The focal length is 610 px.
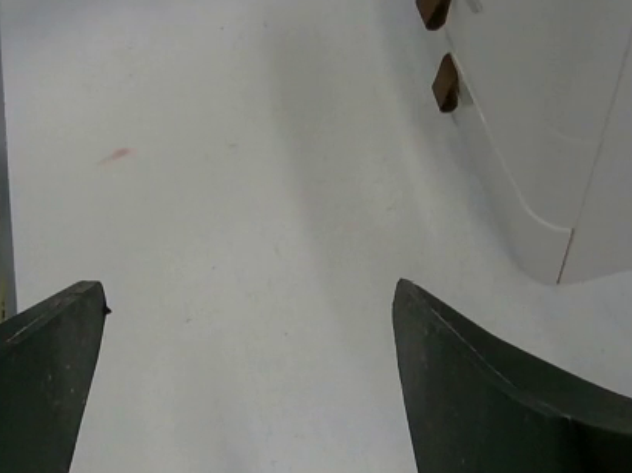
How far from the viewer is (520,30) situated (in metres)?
0.23

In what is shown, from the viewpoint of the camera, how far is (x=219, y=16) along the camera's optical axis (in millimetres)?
546

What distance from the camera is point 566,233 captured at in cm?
31.0

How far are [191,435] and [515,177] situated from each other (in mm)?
248

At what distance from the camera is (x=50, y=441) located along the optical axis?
0.11 metres

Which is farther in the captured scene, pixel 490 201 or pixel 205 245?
pixel 205 245

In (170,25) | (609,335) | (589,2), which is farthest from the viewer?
(170,25)

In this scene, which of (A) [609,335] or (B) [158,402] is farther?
(B) [158,402]

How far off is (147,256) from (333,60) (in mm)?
216

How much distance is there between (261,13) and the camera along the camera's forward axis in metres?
0.54

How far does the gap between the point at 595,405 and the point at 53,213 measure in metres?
0.48

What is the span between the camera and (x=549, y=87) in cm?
23.0

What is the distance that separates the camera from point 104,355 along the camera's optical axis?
0.42 m

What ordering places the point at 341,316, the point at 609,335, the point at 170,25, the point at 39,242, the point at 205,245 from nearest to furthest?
the point at 609,335
the point at 341,316
the point at 205,245
the point at 39,242
the point at 170,25

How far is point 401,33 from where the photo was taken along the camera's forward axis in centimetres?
48.6

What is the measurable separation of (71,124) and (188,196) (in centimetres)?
15.6

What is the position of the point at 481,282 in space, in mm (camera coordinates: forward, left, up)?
(382, -102, -29)

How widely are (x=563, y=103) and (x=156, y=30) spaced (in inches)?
17.08

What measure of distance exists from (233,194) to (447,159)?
0.518 feet

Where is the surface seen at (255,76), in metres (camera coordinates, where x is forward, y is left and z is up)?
(0.503, 0.052, 0.134)

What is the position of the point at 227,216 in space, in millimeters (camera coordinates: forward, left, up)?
(448, 67, 15)

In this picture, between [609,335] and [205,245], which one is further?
[205,245]

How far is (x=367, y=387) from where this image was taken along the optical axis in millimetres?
370
